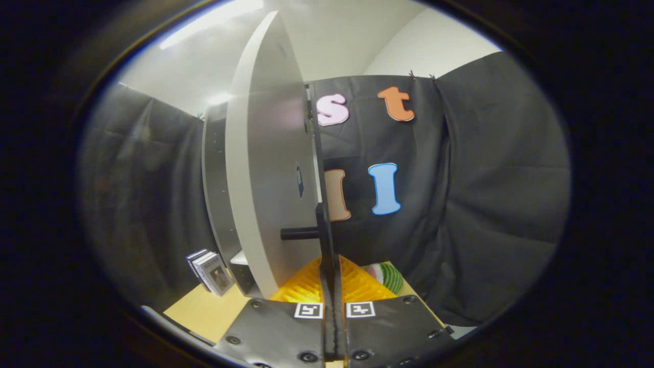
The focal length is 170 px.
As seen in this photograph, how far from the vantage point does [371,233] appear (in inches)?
35.87

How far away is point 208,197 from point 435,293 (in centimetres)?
141.7

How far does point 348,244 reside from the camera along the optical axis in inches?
36.19

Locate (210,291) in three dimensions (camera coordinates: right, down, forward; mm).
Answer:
(-612, 586, 516)

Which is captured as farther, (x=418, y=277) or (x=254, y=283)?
(x=418, y=277)

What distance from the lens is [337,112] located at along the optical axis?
2.793 feet

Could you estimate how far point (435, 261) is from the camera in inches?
33.01

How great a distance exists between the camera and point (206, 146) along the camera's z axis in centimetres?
40.2

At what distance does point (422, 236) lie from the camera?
2.856 feet

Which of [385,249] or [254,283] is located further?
[385,249]

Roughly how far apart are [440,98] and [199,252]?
162.0 centimetres

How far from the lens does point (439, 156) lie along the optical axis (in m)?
0.757

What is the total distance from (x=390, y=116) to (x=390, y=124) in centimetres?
5.9

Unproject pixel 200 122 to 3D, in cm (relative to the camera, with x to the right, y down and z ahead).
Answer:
(-96.8, -58.1, 85.2)

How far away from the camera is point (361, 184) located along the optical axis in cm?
88.0

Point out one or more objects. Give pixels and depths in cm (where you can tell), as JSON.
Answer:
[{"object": "handle", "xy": [299, 233]}, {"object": "cabinet", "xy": [217, 189], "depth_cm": 46.7}]

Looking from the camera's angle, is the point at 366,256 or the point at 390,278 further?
the point at 366,256

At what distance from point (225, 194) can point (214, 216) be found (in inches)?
4.59
